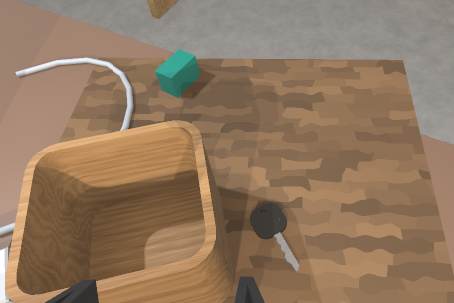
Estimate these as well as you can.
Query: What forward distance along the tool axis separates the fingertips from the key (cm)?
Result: 15.9
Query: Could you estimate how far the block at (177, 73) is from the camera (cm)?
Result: 35.7
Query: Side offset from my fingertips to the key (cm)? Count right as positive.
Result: 3.4
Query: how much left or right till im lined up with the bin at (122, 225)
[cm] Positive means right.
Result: -8.5
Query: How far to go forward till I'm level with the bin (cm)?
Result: 16.5
